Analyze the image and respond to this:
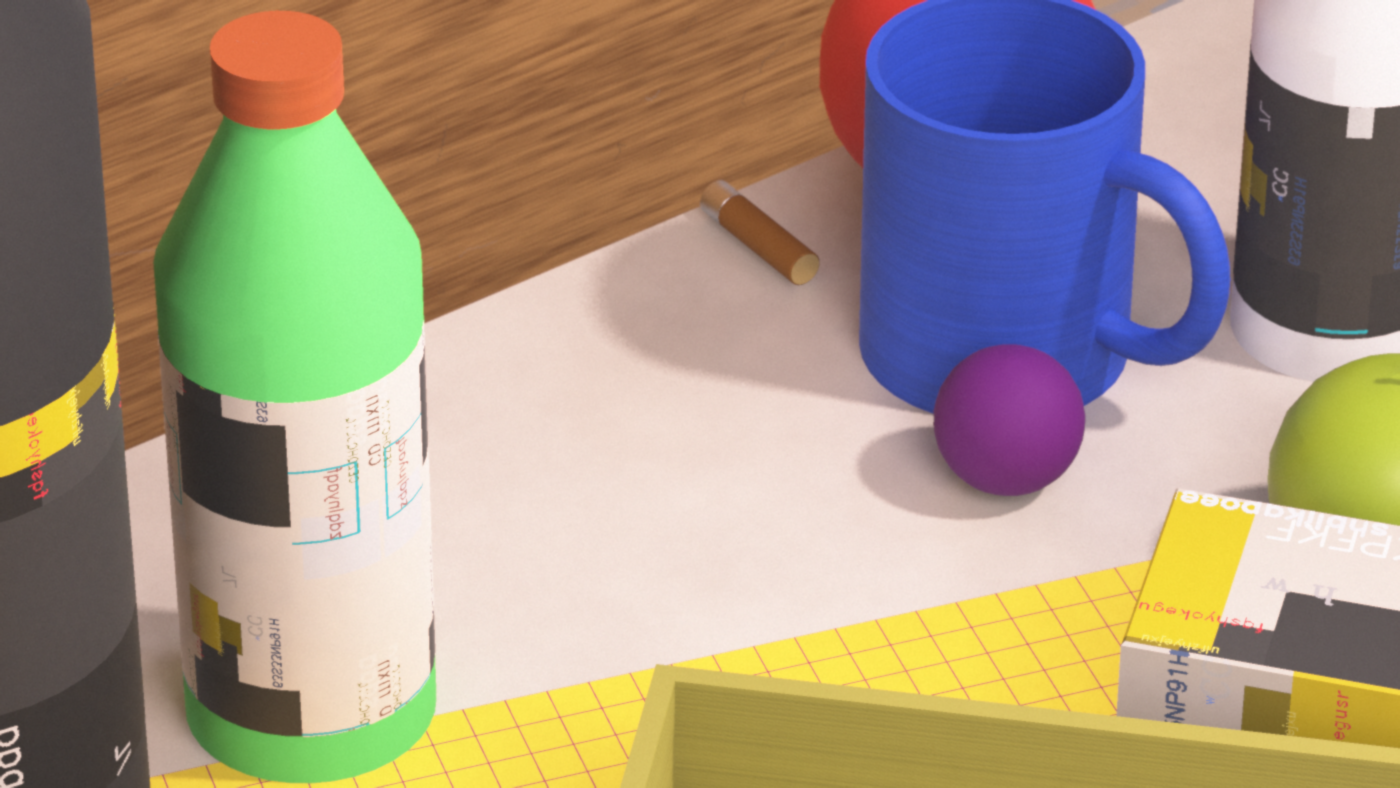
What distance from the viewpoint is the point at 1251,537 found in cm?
124.2

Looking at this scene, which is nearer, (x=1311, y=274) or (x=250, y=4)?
(x=1311, y=274)

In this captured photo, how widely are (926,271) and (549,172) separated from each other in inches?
16.75

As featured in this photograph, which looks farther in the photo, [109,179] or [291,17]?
[109,179]

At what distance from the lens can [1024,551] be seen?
136.1cm

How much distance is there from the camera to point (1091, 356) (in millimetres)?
1404

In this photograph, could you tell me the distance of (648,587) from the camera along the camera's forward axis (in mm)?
1348

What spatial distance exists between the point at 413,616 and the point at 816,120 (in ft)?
2.03

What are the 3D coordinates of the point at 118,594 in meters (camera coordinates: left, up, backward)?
(0.133, -0.046, -1.202)

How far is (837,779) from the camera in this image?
1.22 meters

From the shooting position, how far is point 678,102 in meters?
1.81

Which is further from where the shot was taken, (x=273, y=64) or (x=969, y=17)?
(x=969, y=17)

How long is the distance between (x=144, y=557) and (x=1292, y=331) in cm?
31.5

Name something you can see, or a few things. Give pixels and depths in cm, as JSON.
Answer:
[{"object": "ball", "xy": [1009, 420], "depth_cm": 135.3}, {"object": "battery", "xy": [759, 232], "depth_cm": 146.2}]

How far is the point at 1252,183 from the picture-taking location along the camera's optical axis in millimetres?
1404

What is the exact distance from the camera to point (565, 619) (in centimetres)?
133.8

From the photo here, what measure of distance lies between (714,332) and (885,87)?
103mm

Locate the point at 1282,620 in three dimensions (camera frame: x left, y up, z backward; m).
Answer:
(-0.135, -0.053, -1.216)
